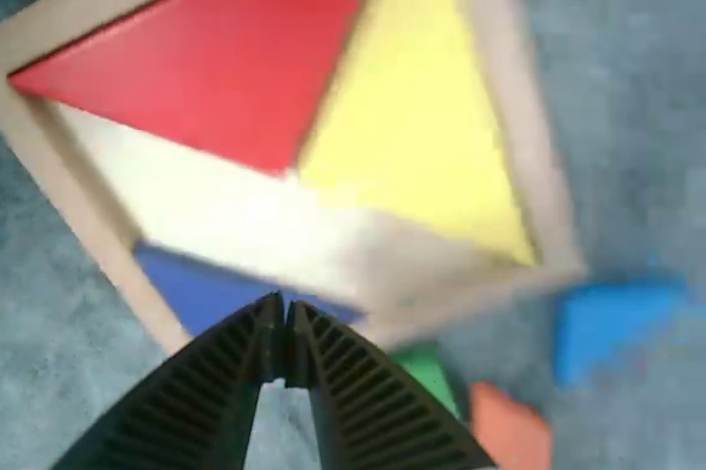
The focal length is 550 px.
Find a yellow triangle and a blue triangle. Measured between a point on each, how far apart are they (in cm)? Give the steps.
Yellow triangle: at (405, 142), depth ≈ 14.4 cm
Blue triangle: at (602, 317), depth ≈ 16.6 cm
Offset across the image ≈ 7.9 cm
Depth offset = 16.6 − 14.4 = 2.2 cm
Straight-line distance = √(offset across the image² + depth offset²) = √(7.9² + 2.2²) = 8.2 cm
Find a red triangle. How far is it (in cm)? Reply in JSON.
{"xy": [218, 68], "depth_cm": 13.3}
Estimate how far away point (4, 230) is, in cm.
16.0
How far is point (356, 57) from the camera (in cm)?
13.4
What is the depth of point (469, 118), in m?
0.14
